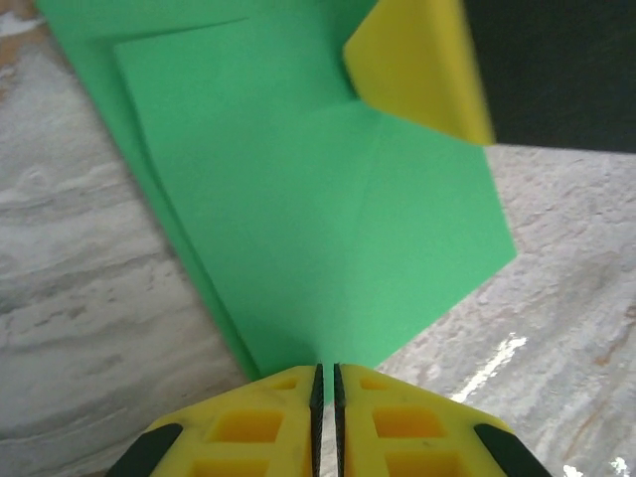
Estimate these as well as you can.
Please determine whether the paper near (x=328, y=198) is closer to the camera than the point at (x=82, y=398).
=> No.
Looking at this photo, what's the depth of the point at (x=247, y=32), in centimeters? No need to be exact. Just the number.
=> 9
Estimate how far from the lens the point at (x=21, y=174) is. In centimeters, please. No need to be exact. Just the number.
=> 7
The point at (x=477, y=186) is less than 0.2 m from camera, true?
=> Yes.
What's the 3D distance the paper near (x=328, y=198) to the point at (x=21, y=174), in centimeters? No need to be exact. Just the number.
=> 6
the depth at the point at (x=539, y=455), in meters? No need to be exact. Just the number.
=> 0.14
